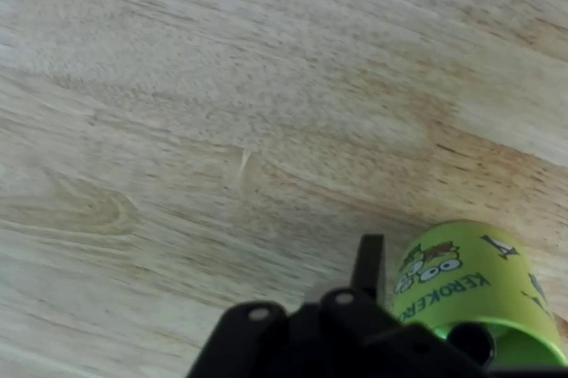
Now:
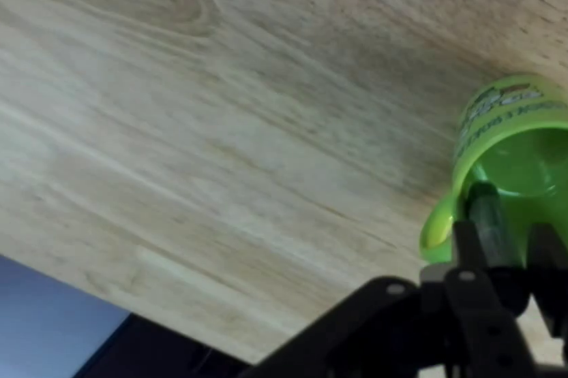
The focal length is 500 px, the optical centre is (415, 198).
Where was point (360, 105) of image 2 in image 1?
[294, 274]
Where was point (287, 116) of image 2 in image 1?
[223, 295]
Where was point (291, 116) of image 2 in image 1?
[227, 294]
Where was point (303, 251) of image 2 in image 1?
out of view
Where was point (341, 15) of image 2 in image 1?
[257, 194]
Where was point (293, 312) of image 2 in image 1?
out of view
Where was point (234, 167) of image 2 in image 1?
[179, 350]
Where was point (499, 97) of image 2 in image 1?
[421, 263]
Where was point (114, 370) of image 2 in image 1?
out of view
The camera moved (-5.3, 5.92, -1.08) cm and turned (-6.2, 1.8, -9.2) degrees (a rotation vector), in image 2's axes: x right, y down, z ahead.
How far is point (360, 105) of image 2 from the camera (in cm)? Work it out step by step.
Match in image 1: (294, 274)
Lens distortion: small
Without the rotation = (294, 274) rotated by (6.2, -1.8, 9.2) degrees = (272, 198)
Disparity in y = 198 - 105 = 93 px
Pixels from centre = 198 - 198 = 0 px
Depth = (focal length * move down - pixels from centre * move ahead) / disparity = (500 * 5.92 - 0 * (-1.08)) / 93 = (2960 - 0) / 93 = 2960 / 93 = 31.8 cm
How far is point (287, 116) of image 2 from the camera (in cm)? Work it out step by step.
Match in image 1: (223, 295)
Lens distortion: small
Without the rotation = (223, 295) rotated by (6.2, -1.8, 9.2) degrees = (198, 208)
Disparity in y = 208 - 116 = 92 px
Pixels from centre = 208 - 198 = 10 px
Depth = (focal length * move down - pixels from centre * move ahead) / disparity = (500 * 5.92 - 10 * (-1.08)) / 92 = (2960 - (-10.8)) / 92 = 2970.8 / 92 = 32.3 cm
